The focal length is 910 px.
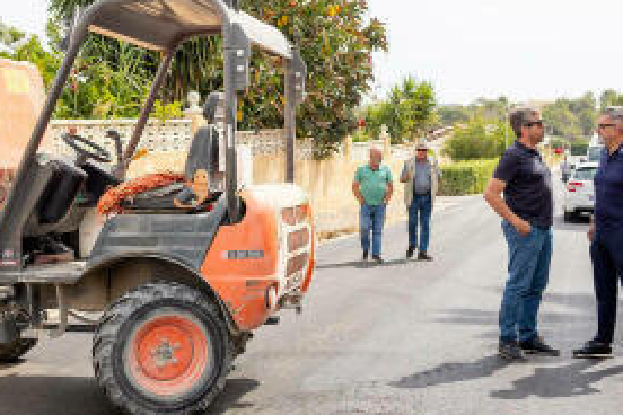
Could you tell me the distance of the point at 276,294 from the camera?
5.77m

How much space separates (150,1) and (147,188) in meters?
1.20

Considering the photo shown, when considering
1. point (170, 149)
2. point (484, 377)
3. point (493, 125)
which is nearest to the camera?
point (484, 377)

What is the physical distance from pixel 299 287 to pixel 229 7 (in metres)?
2.02

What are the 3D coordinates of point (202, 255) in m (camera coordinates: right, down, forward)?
(-0.68, 0.30, 5.63)

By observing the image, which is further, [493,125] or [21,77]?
[493,125]

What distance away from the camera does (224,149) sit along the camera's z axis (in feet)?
18.3

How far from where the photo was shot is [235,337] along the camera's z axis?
6301 millimetres

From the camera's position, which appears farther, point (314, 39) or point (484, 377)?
point (314, 39)

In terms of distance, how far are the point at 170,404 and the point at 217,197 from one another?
1.33m

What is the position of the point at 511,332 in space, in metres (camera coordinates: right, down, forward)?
(1.62, 1.02, 7.39)

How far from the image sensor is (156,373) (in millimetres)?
5670

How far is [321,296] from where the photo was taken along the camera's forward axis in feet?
35.5

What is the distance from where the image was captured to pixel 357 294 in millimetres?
10971

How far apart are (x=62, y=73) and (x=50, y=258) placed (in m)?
1.29

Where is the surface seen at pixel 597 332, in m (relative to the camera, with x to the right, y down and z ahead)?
(2.48, 1.09, 7.90)

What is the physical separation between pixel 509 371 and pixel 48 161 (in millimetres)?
3723

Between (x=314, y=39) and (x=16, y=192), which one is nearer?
(x=16, y=192)

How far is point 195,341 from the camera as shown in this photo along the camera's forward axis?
5.70 metres

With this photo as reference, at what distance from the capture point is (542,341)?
25.2ft

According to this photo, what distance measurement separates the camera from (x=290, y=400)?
6.13 meters

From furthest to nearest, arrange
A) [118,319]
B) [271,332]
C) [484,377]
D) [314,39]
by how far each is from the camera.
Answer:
[314,39]
[271,332]
[484,377]
[118,319]

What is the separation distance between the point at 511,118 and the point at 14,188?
151 inches
